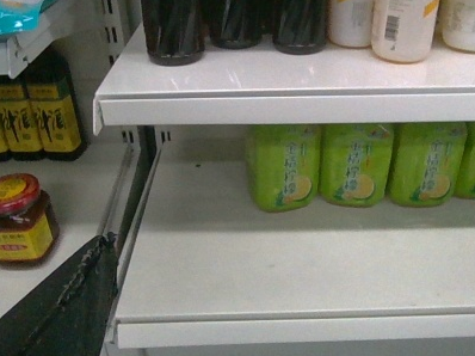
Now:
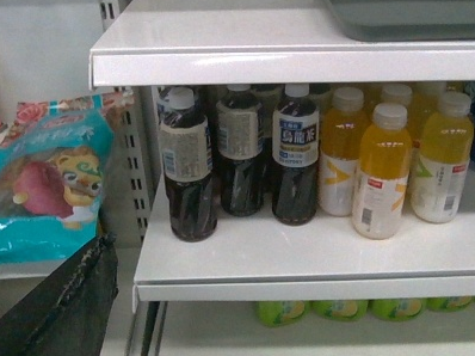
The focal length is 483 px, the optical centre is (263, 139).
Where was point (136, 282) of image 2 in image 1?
[99, 96]
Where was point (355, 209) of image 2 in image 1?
[375, 29]
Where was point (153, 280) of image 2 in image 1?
[121, 94]
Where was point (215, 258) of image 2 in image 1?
[200, 79]
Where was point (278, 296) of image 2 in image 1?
[280, 119]
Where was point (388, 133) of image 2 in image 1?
out of view
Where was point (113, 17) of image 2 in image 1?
out of view
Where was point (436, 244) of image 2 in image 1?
out of view
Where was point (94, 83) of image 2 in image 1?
out of view
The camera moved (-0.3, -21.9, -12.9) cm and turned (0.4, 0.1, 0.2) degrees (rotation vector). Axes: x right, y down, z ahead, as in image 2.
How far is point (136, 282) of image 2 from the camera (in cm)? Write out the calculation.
Same point in image 1: (99, 96)
Lens distortion: small
Corrected for the turn = (99, 96) rotated by (-0.4, -0.1, -0.2) degrees = (98, 100)
Parallax in y = 100 - 282 = -182 px
Pixels from centre = 100 - 139 = -39 px
Depth = (focal length * move down - pixels from centre * move ahead) / parallax = (483 * (-21.9) - (-39) * (-12.9)) / (-182) = (-10577.7 - 503.1) / (-182) = -11080.8 / (-182) = 60.9 cm
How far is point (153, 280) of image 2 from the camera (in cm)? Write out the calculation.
Same point in image 1: (121, 94)
Lens distortion: small
Corrected for the turn = (121, 94) rotated by (-0.4, -0.1, -0.2) degrees = (120, 98)
Parallax in y = 98 - 280 = -182 px
Pixels from centre = 98 - 139 = -41 px
Depth = (focal length * move down - pixels from centre * move ahead) / parallax = (483 * (-21.9) - (-41) * (-12.9)) / (-182) = (-10577.7 - 528.9) / (-182) = -11106.6 / (-182) = 61.0 cm
